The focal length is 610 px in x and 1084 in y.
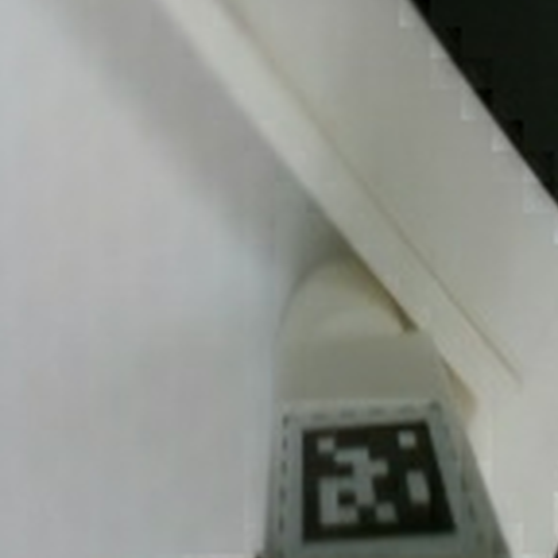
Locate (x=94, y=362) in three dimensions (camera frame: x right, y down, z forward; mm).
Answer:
(-43, 11, 149)

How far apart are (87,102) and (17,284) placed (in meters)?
0.029

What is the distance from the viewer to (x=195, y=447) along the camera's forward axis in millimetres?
152

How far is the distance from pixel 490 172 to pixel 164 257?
0.074m

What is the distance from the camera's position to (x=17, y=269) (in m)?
0.146

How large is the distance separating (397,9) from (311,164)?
2.3cm

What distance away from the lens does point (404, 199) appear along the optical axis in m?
0.120

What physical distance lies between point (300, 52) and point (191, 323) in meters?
0.050

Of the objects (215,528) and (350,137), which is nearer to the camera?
(350,137)

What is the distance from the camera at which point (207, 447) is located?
152 mm

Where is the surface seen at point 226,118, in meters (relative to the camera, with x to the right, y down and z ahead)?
(-0.012, -0.021, 0.142)

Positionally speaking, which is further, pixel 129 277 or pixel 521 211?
pixel 129 277

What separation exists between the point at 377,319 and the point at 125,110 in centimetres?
6.2

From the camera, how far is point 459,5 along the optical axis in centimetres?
14.1

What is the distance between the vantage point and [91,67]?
0.141 m

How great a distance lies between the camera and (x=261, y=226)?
145 millimetres

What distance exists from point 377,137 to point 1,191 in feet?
0.277

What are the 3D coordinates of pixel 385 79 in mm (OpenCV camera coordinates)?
(21, -22, 117)

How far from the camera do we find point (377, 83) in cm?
11.8

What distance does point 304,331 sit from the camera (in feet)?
0.430

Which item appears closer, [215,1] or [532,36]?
[215,1]
